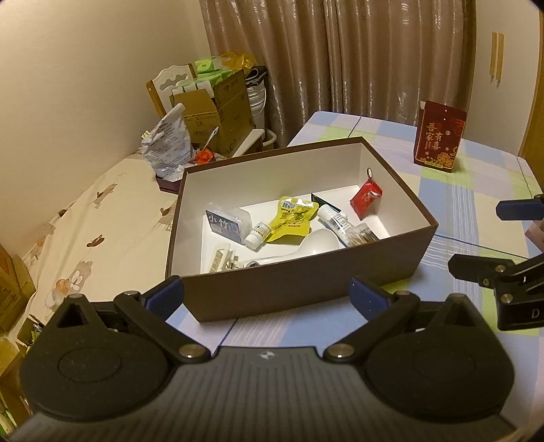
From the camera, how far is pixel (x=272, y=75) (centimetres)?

Roughly 158.7 centimetres.

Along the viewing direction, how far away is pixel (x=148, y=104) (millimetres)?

I'd say 1500 millimetres.

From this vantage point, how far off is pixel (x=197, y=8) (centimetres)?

142.0 centimetres from the camera.

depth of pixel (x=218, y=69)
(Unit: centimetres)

Roughly 128.0 centimetres.

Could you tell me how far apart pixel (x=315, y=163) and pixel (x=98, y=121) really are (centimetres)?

142.0 centimetres or so.

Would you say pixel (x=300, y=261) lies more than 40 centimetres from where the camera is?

no

